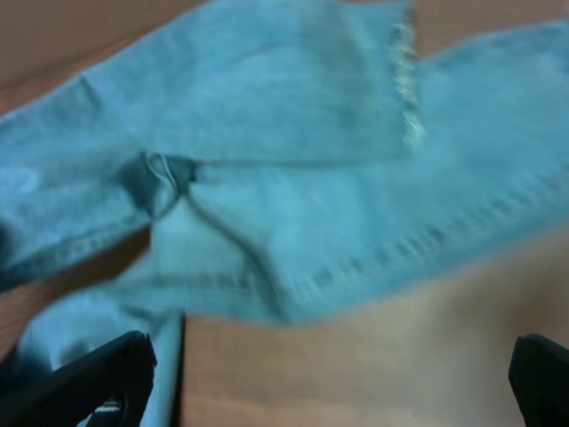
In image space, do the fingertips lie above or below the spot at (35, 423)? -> The fingertips appear above the spot at (35, 423) in the photo.
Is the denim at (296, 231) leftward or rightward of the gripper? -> It's left for the denim at (296, 231).
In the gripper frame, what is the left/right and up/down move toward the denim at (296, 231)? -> Move 3 centimeters left and 8 centimeters down.
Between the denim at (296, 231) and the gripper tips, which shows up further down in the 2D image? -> In the 2D image, the gripper tips appear further down.
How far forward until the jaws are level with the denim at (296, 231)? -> 21 centimeters forward.
